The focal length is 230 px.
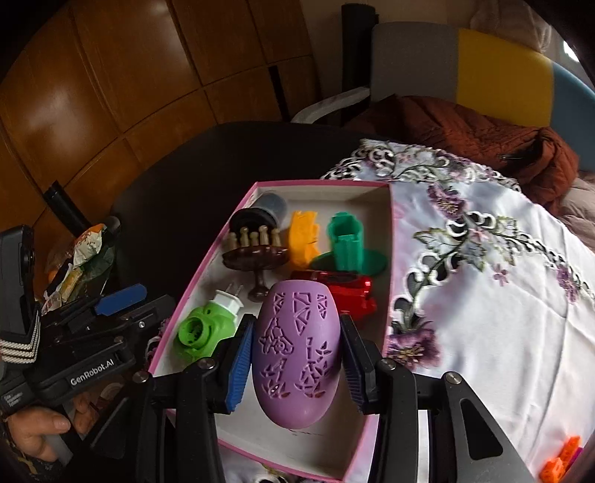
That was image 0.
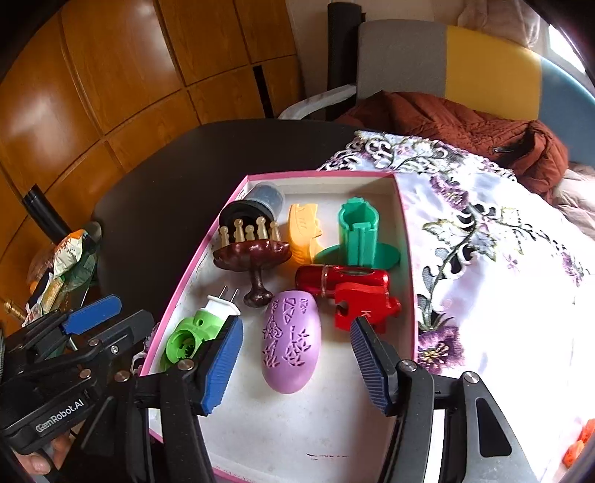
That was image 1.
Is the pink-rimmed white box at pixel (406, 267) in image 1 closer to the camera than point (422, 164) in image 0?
Yes.

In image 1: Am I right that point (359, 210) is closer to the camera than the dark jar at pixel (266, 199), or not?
Yes.

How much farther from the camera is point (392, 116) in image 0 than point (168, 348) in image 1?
17 in.

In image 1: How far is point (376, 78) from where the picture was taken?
26 in.

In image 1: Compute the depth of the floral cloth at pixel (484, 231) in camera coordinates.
8 in.

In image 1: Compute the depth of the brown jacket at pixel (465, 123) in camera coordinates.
17 in.

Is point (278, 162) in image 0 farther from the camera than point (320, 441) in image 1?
Yes.

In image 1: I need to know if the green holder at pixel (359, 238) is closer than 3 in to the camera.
No.

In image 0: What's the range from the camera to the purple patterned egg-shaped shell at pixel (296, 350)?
4 in.

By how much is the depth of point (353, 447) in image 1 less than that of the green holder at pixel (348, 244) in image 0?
3 in.

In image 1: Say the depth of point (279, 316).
6 in.

